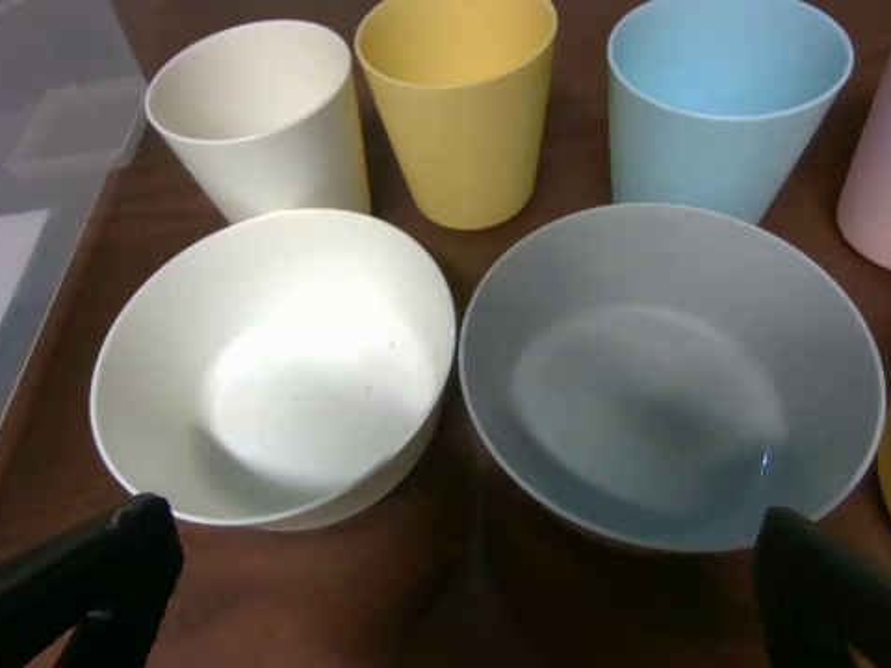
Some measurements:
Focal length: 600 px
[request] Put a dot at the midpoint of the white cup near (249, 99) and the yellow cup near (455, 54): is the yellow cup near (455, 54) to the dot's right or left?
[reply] right
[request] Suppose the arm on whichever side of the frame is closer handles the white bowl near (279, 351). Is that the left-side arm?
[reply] yes
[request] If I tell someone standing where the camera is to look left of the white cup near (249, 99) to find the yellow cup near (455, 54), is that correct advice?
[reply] no
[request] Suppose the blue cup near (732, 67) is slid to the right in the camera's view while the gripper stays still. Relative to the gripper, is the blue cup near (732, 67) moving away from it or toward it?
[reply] away from it
